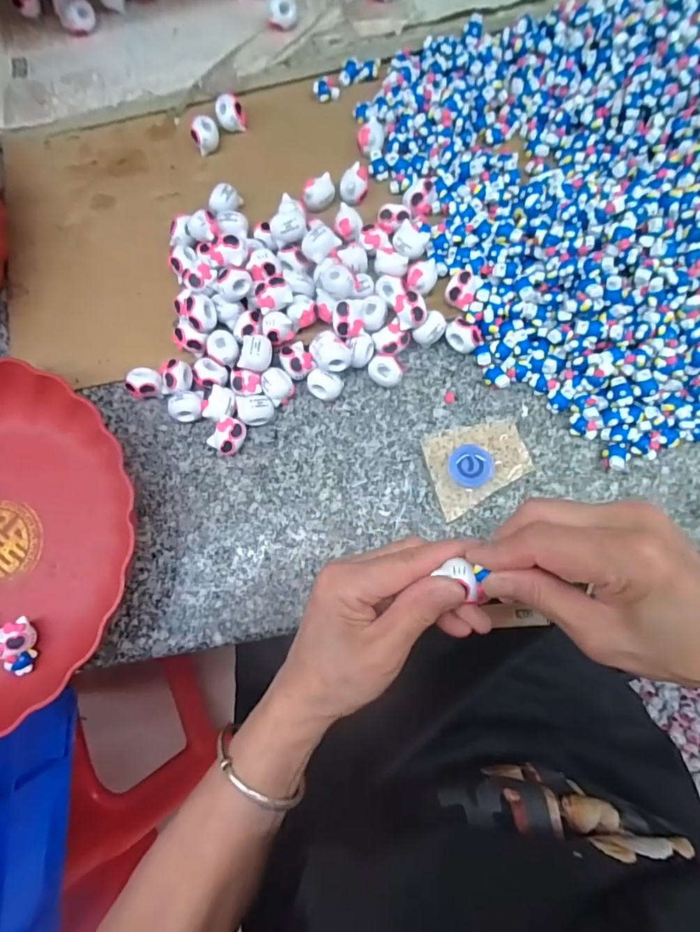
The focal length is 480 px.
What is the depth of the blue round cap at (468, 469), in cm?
34.1
